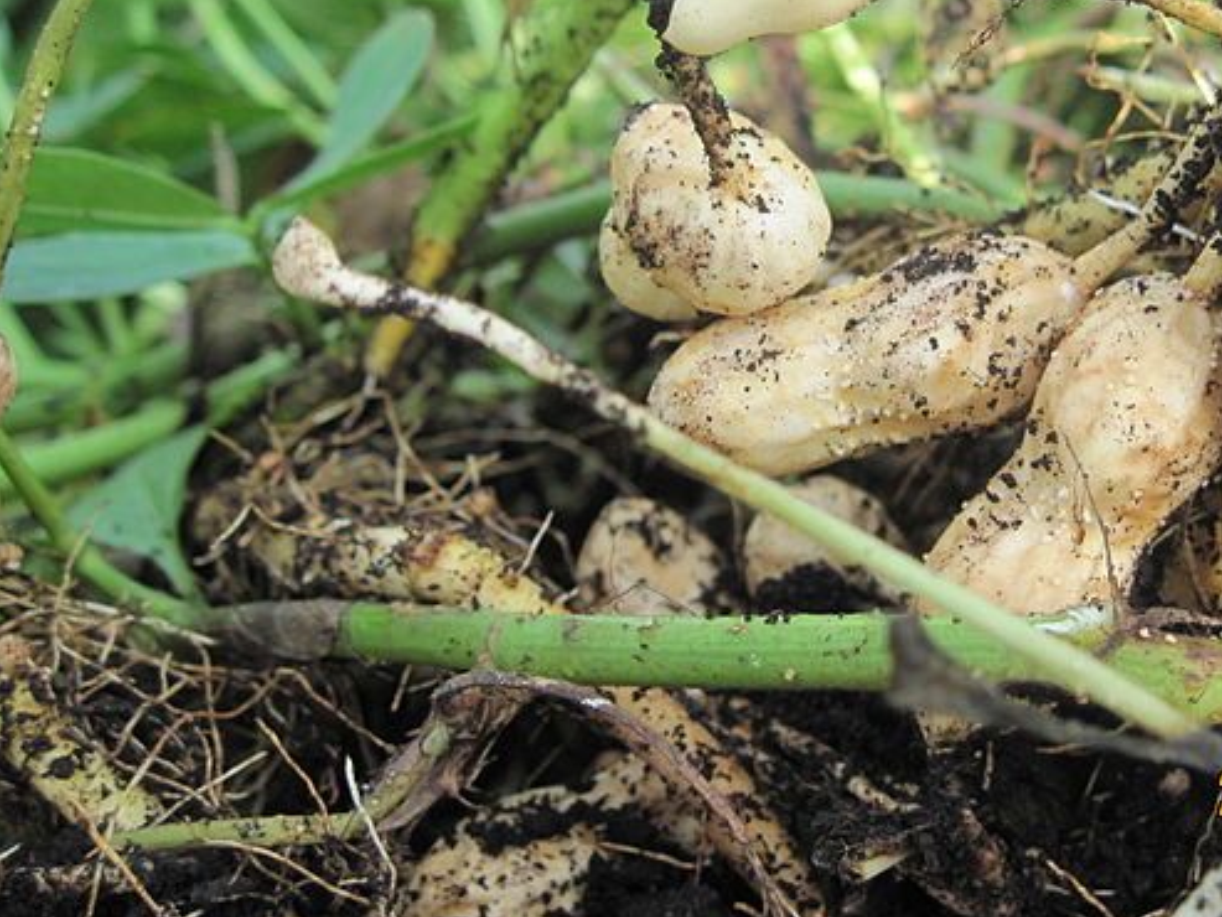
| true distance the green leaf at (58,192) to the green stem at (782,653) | 10 centimeters |
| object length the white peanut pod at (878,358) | 4 centimeters |
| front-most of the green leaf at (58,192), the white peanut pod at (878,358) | The white peanut pod |
